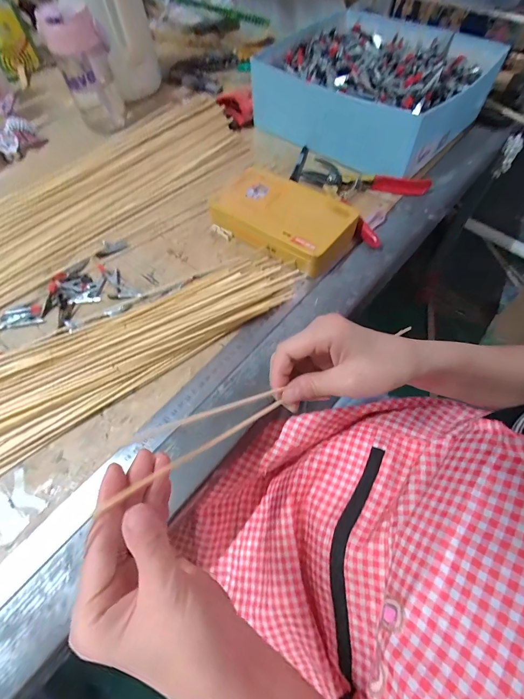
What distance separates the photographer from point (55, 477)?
0.304 meters

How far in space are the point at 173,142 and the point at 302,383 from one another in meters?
0.506

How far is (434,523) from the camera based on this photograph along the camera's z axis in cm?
22.5

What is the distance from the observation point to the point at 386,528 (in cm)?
27.7

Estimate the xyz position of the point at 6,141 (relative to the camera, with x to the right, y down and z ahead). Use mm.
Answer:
(-450, -367, 563)

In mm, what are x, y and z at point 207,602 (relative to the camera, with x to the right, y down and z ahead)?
(-33, 154, 195)

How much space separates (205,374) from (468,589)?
0.885ft

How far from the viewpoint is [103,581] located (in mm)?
179

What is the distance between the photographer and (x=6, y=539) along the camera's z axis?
282 mm

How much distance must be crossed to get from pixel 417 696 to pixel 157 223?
1.764 ft

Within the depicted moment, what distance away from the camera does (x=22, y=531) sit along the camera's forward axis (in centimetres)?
28.4

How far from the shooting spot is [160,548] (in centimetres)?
18.0

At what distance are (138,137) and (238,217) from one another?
0.276m

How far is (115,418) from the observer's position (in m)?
0.330

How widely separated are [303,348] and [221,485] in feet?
0.637

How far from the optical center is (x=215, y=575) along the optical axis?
356mm

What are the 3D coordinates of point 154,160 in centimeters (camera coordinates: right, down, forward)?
(-17.4, -30.6, 51.9)

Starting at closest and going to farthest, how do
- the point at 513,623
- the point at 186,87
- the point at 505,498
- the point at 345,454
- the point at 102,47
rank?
the point at 513,623, the point at 505,498, the point at 345,454, the point at 102,47, the point at 186,87

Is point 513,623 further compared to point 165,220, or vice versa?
point 165,220

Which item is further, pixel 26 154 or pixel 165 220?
pixel 26 154

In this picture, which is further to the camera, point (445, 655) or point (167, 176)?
point (167, 176)

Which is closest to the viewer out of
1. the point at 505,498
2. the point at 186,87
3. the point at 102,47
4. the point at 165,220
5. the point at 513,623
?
the point at 513,623

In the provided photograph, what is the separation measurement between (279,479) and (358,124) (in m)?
0.516
